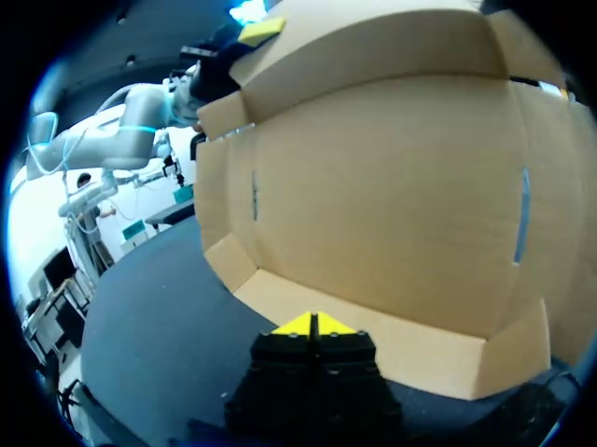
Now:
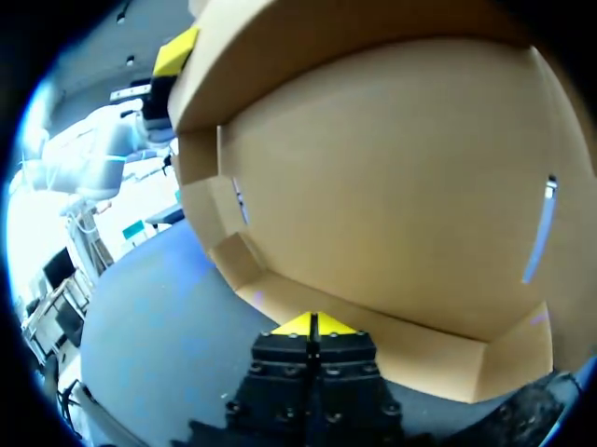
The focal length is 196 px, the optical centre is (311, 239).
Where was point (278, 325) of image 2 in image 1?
[277, 325]
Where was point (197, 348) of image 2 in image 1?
[196, 348]
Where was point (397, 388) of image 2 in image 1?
[396, 387]
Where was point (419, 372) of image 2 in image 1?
[417, 373]
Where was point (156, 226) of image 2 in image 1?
[156, 227]
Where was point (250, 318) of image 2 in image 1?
[249, 318]
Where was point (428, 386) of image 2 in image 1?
[426, 387]
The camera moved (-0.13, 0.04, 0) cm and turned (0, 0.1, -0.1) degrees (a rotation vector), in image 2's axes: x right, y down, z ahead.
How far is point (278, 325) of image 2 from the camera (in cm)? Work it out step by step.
Match in image 1: (277, 325)
Lens distortion: too large to triangulate
Depth by eye ≈ 12.1 cm
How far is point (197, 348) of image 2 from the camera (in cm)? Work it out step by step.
Match in image 1: (196, 348)
Lens distortion: too large to triangulate
Depth by eye ≈ 10.5 cm
